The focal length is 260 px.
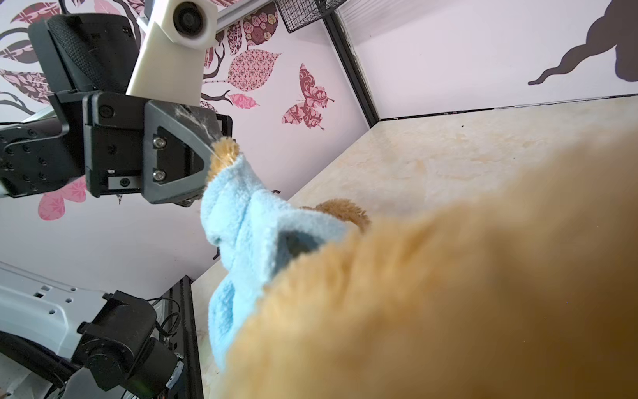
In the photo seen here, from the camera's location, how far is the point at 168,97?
192 millimetres

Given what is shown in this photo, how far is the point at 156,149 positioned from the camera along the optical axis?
17.8cm

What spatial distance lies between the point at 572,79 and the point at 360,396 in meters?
0.630

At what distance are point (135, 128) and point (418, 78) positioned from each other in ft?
2.278

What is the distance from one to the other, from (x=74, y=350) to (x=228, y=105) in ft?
1.803

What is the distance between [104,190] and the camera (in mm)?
184

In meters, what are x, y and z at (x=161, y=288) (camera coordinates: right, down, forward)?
(-0.409, 0.214, 0.697)

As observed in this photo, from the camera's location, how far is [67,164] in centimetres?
23.7

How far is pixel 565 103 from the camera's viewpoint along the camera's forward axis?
432 millimetres

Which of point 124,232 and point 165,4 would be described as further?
point 124,232

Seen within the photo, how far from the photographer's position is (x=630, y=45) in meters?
0.376

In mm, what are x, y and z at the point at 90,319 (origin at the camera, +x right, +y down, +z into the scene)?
(-293, 144, 349)

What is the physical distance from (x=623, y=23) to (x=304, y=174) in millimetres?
696

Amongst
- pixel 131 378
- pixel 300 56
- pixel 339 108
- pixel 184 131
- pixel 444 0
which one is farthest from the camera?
pixel 339 108

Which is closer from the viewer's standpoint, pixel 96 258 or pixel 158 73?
pixel 158 73

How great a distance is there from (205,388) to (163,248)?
40.2 cm

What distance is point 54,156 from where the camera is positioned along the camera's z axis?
0.233 meters

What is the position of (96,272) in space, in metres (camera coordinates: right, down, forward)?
(-0.518, 0.159, 0.629)

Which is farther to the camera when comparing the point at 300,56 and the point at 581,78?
the point at 300,56

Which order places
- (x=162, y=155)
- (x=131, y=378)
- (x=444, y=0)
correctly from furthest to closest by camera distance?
(x=444, y=0), (x=131, y=378), (x=162, y=155)

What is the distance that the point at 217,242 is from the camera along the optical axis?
0.110 meters

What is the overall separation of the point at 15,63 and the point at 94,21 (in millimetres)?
525

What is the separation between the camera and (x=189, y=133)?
157mm
